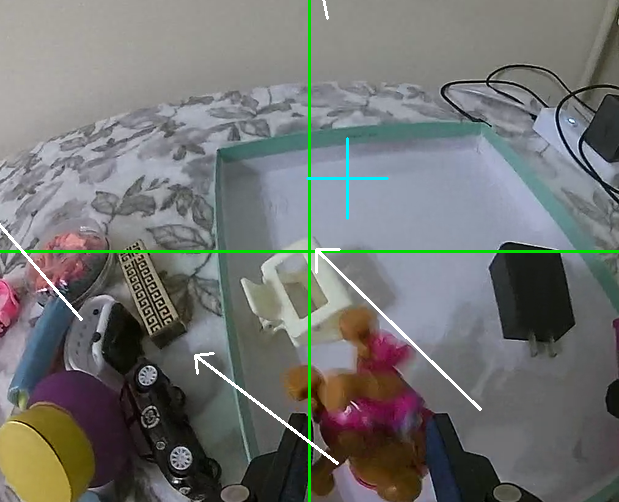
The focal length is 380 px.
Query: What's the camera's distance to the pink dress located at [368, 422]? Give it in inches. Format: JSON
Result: {"result_in": 4.1}
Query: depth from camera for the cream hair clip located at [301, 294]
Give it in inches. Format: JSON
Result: {"result_in": 7.3}
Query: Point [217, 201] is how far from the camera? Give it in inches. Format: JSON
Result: {"result_in": 9.2}
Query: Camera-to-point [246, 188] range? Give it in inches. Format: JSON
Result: {"result_in": 11.1}
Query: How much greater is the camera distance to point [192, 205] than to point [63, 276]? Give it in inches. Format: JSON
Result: {"result_in": 2.7}
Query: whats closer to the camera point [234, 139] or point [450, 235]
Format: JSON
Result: {"result": "point [450, 235]"}
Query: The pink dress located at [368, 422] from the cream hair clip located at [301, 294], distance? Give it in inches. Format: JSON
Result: {"result_in": 3.5}
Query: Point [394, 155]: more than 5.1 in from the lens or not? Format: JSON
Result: {"result": true}
